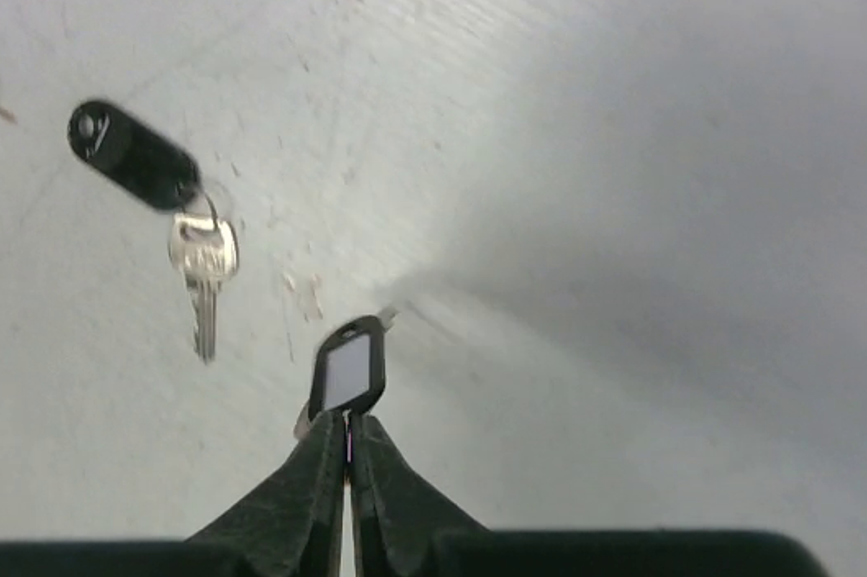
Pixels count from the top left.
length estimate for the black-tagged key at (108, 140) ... 4.9cm
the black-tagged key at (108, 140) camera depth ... 21.2cm
